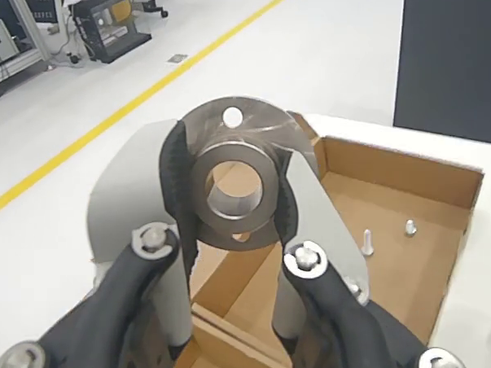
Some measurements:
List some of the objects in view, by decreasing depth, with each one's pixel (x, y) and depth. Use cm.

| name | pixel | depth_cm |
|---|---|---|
| silver screw | [306, 259] | 8.6 |
| silver screw | [153, 238] | 8.5 |

